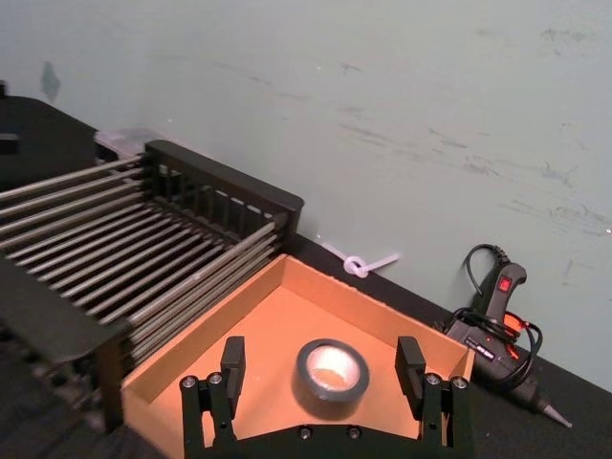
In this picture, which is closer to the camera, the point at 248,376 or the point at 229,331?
the point at 248,376

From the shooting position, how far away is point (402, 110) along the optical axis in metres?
0.379

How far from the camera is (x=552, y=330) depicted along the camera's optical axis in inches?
14.64

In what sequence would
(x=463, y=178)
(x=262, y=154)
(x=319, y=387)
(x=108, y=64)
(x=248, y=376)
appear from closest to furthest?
(x=319, y=387) < (x=248, y=376) < (x=463, y=178) < (x=262, y=154) < (x=108, y=64)

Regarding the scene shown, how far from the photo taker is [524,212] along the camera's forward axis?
0.348 m

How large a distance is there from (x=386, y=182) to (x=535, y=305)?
195 millimetres

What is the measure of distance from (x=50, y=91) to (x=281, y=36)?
592mm

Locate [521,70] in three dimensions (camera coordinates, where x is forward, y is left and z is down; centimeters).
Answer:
(31.1, -17.8, -13.8)

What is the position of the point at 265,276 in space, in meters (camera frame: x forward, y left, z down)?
(0.366, 0.042, 0.041)

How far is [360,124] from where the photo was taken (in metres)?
0.409

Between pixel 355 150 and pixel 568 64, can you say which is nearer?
pixel 568 64

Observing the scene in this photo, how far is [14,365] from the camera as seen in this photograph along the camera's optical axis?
274 mm

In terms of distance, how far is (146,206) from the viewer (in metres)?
0.469

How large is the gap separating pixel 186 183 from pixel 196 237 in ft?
0.221

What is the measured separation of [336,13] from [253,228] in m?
0.242

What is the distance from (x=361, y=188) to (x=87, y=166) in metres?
0.413

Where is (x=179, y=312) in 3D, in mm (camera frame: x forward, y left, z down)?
(280, 96, 58)

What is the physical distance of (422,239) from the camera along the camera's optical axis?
415mm

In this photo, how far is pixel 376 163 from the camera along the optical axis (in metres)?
0.415

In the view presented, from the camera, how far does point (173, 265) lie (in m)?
0.384

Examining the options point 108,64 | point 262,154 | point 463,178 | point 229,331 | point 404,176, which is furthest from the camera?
point 108,64

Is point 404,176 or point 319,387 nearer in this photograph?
point 319,387

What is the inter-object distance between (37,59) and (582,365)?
101.0cm
